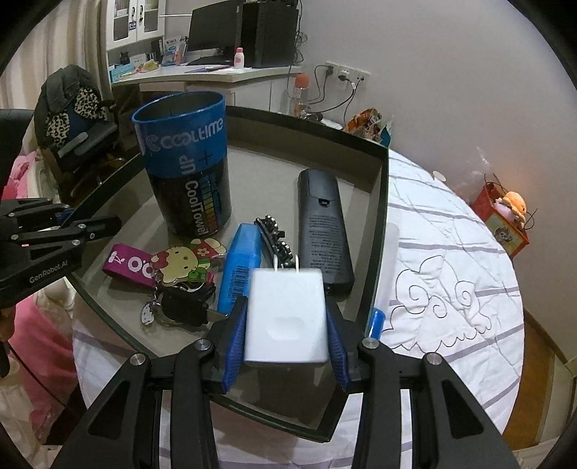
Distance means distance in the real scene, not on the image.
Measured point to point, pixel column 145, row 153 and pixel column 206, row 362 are 12.1 centimeters apart.
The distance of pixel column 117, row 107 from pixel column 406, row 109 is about 207.3 centimeters.
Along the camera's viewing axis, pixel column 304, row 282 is 10.9 centimeters out.
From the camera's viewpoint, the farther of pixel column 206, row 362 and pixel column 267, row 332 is pixel column 267, row 332.
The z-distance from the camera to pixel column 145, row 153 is 10.8 centimeters.
